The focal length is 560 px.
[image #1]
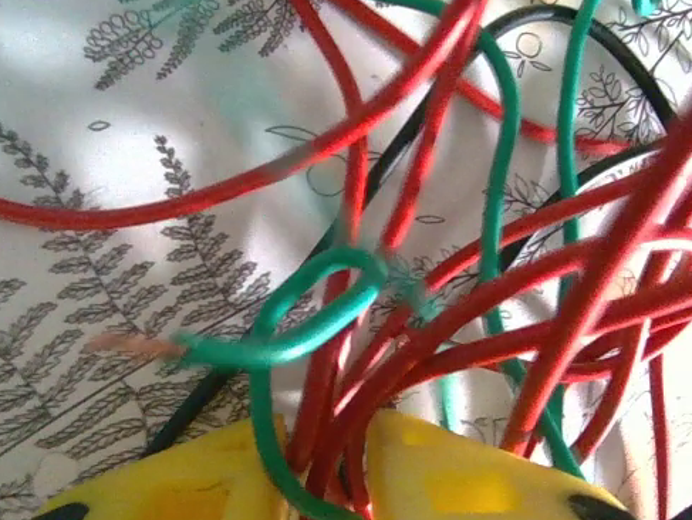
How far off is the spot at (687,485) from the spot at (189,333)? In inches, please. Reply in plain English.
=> Straight-line distance, the spot at (189,333) to the spot at (687,485): 4.2 in.
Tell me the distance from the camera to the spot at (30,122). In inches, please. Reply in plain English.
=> The range from the camera to the spot at (30,122) is 3.4 in.
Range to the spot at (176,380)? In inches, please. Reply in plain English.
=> The distance between the lens and the spot at (176,380) is 3.6 in.
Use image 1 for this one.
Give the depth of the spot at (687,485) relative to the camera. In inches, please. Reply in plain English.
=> The depth at the spot at (687,485) is 4.7 in.
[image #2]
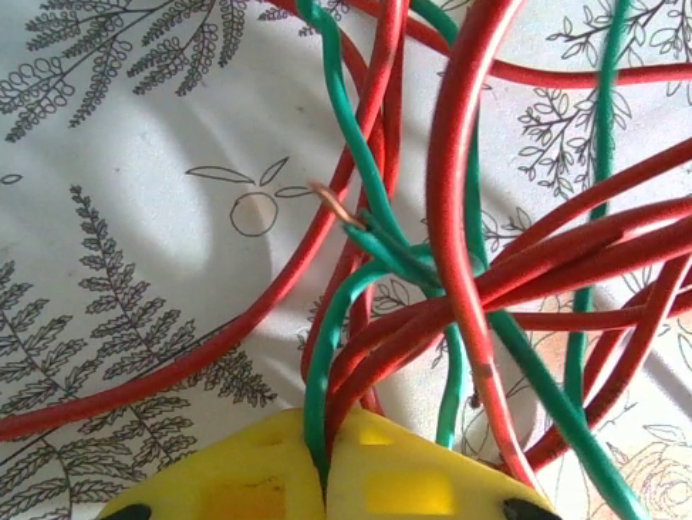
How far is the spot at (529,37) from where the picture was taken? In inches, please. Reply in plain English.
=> From the viewpoint of this photo, the spot at (529,37) is 4.5 in away.
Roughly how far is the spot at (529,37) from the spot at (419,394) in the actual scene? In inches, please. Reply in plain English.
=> Taking depth into account, the spot at (529,37) and the spot at (419,394) are 3.0 in apart.
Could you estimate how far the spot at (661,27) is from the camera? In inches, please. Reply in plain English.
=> Looking through the camera, the spot at (661,27) is about 4.8 in away.
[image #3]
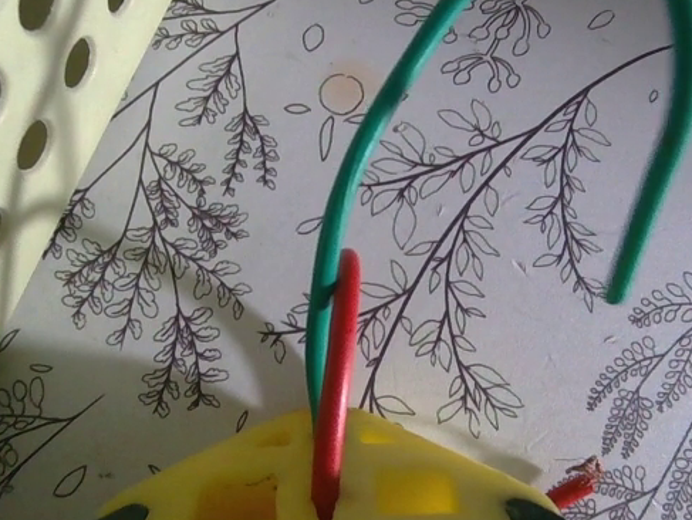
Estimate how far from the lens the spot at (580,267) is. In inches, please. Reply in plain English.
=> By my estimate, the spot at (580,267) is 4.2 in from the camera.
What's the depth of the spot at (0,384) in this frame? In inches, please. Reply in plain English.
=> The spot at (0,384) is at a depth of 3.7 in.
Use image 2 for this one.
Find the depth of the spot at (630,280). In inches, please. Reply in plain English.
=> The spot at (630,280) lies at roughly 4.5 in from the camera.
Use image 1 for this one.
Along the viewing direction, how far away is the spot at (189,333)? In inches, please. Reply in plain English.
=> From the lens, the spot at (189,333) is about 3.7 in away.
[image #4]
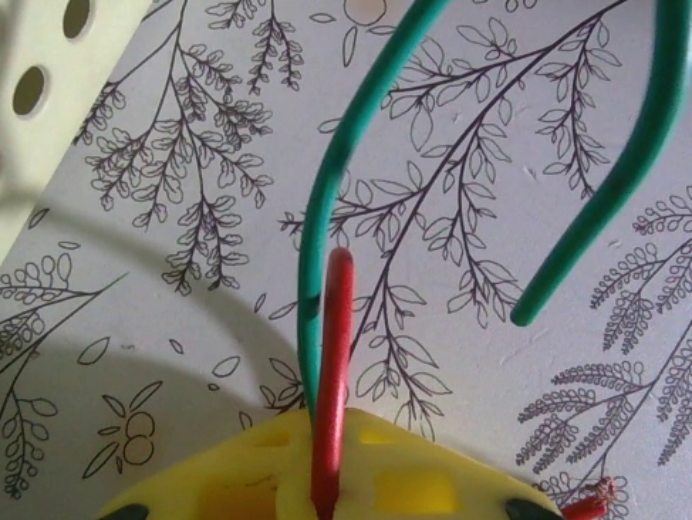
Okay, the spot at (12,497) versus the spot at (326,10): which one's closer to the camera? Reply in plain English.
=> Of the spot at (326,10) and the spot at (12,497), the one nearer the lens is the spot at (12,497).
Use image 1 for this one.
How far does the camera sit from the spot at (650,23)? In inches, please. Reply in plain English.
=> Relative to the camera, the spot at (650,23) sits at a depth of 4.9 in.
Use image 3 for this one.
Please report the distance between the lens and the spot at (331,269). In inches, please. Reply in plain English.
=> The spot at (331,269) is at a depth of 3.3 in.
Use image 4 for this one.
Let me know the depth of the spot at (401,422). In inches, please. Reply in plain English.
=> The spot at (401,422) lies at roughly 3.9 in from the camera.
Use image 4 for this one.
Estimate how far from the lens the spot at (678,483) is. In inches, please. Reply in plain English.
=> The z-distance from the camera to the spot at (678,483) is 4.0 in.
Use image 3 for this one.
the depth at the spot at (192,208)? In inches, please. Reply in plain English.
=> The spot at (192,208) is at a depth of 4.1 in.
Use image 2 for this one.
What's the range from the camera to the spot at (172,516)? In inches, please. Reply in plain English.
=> Looking through the camera, the spot at (172,516) is about 2.4 in away.
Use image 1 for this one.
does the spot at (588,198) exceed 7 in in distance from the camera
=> no
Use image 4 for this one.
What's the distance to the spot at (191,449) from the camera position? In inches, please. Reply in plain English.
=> Looking through the camera, the spot at (191,449) is about 3.7 in away.
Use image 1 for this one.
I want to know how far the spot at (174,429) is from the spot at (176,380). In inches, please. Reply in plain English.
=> The spot at (174,429) and the spot at (176,380) are 0.3 in apart.
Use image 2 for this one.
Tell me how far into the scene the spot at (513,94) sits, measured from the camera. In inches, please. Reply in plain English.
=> By my estimate, the spot at (513,94) is 4.4 in from the camera.
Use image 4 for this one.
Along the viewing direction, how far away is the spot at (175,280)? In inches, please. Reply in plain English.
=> The distance from the camera to the spot at (175,280) is 3.9 in.
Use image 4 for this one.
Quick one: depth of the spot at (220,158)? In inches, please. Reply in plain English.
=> The depth of the spot at (220,158) is 4.1 in.
